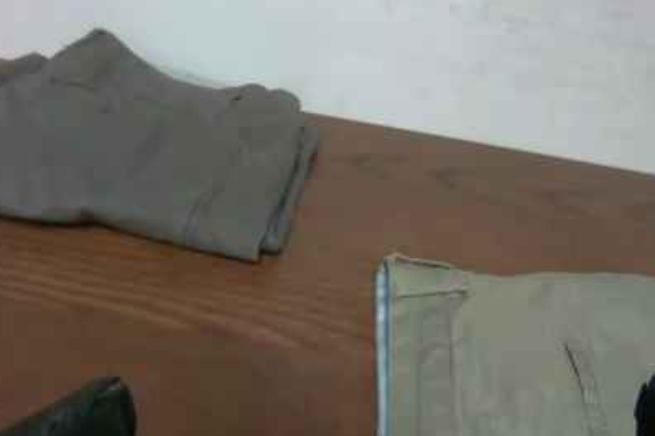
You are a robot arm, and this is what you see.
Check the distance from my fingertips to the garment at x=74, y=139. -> About 16.6in.
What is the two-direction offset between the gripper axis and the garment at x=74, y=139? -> Left: 9.8in, down: 2.4in.
